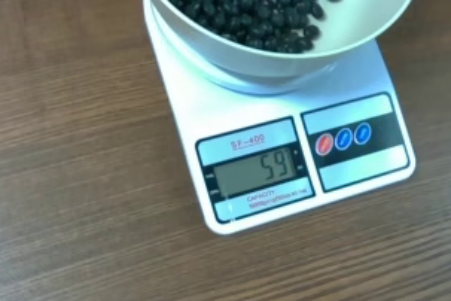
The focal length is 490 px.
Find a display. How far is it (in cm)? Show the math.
Position in the image: (259, 170)
Endpoints: (217, 183), (292, 161)
Apparent span = sqrt((292 - 217)^2 + (183 - 161)^2) = 78 px
Physical span ≈ 5.1 cm
Distance = focal length * physical span / apparent span = 490 * 5.1 / 78 = 32.0 cm
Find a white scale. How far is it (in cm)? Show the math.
Position in the image: (293, 149)
Endpoints: (176, 117), (382, 55)
Apparent span = sqrt((382 - 176)^2 + (117 - 55)^2) = 215 px
Physical span ≈ 15.0 cm
Distance = focal length * physical span / apparent span = 490 * 15.0 / 215 = 34.2 cm
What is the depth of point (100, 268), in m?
0.301
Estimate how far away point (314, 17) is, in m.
0.317
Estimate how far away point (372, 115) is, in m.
0.332
